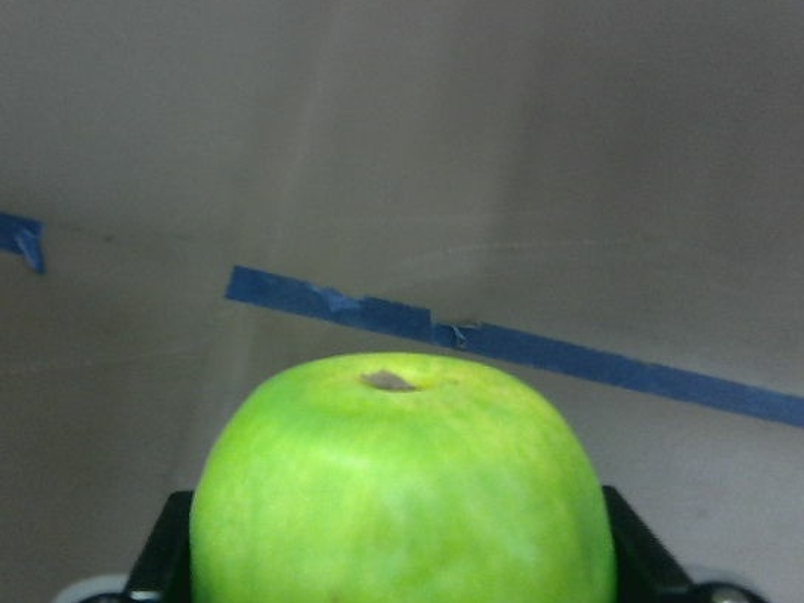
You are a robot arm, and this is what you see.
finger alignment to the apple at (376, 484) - Left by 0.5 centimetres, up by 2.1 centimetres.
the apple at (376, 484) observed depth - 12.6 centimetres.
